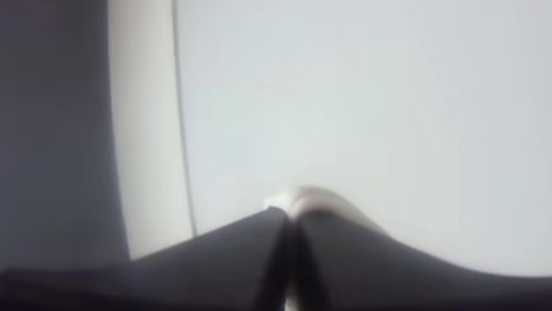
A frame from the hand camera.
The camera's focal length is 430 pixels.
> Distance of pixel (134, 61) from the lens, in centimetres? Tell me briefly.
The range from the camera to pixel (134, 61) is 141.6 cm.
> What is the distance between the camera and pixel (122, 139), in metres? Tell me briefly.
Measured from the camera, pixel (122, 139) is 1.573 m away.
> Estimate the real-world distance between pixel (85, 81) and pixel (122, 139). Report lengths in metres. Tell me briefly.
The vector from pixel (85, 81) to pixel (122, 139) has a length of 0.288 m.
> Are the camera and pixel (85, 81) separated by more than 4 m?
no
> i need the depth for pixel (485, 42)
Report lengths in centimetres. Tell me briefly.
In this image, the depth of pixel (485, 42) is roughly 55.7 cm.
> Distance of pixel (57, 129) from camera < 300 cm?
yes
